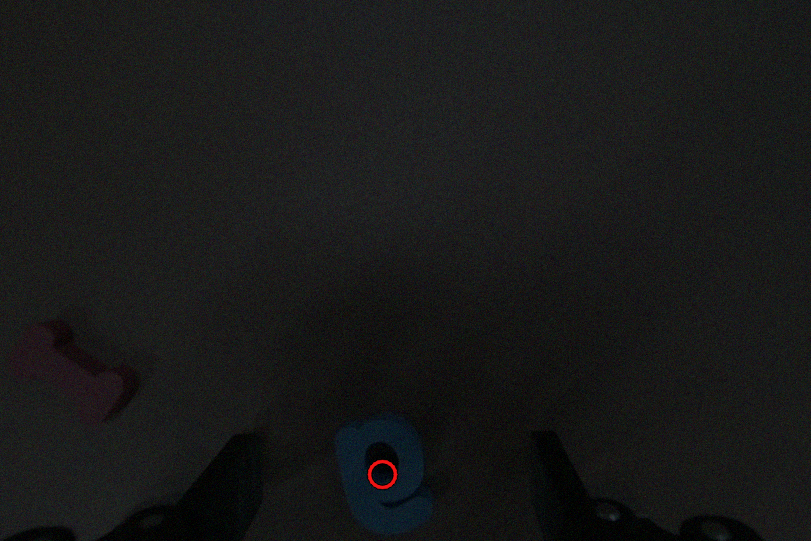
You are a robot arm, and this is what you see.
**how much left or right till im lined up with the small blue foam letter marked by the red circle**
For the small blue foam letter marked by the red circle: 0.3cm to the left.

